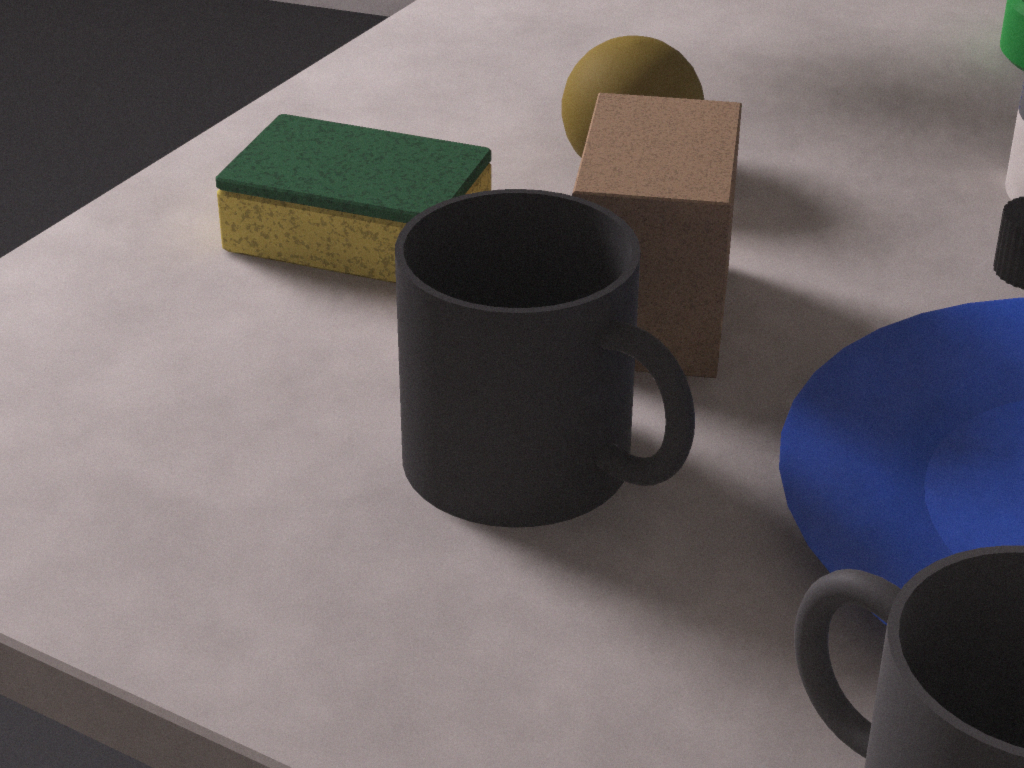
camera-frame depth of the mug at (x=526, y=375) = 62.5 centimetres
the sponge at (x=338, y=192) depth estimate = 78.9 centimetres
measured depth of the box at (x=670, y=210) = 70.0 centimetres
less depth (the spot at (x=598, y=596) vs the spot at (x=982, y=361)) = the spot at (x=598, y=596)
